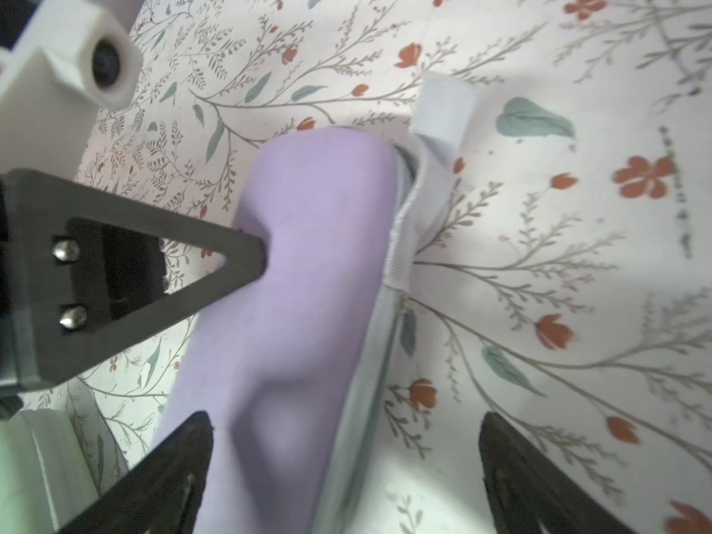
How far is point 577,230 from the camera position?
0.116 meters

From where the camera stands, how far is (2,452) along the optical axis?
195 millimetres

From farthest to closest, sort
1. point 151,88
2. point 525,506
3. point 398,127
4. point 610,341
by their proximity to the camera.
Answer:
point 151,88 > point 398,127 > point 610,341 > point 525,506

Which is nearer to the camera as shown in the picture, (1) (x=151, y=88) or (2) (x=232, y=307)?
(2) (x=232, y=307)

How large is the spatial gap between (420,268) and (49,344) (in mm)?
132

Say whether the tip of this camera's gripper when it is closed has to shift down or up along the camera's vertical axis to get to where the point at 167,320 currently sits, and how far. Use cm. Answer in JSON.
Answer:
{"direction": "up", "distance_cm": 3.2}

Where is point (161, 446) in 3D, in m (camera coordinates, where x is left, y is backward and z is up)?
(0.050, -0.076, -0.043)

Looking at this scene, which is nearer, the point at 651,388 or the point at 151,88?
the point at 651,388

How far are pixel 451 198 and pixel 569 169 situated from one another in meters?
0.046

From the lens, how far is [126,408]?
8.44 inches

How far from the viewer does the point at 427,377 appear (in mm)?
127

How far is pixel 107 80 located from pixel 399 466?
0.618 ft

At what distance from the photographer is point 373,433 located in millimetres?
129

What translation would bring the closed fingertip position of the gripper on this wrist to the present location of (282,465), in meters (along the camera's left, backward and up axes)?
(0.022, -0.005, -0.014)

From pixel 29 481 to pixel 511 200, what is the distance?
31.6cm

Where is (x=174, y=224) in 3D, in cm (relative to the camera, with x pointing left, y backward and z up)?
(6.5, -10.4, 1.4)

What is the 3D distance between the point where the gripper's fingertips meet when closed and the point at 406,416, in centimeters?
4.0

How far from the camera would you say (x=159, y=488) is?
6.9 centimetres

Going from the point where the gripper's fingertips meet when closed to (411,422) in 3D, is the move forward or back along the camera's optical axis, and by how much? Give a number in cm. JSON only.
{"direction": "forward", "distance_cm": 2.9}

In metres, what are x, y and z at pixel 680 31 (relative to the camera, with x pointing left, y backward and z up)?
(-0.124, -0.117, 0.084)

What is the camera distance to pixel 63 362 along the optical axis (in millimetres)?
85

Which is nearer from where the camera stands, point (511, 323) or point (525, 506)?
point (525, 506)

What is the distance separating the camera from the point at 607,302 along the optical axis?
0.107 meters

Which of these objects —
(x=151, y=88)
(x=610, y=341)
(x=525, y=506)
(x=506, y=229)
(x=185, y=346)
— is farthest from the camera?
(x=151, y=88)

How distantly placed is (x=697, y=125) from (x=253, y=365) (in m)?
0.176

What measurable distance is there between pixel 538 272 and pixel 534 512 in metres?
0.074

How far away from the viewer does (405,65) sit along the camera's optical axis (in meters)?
0.173
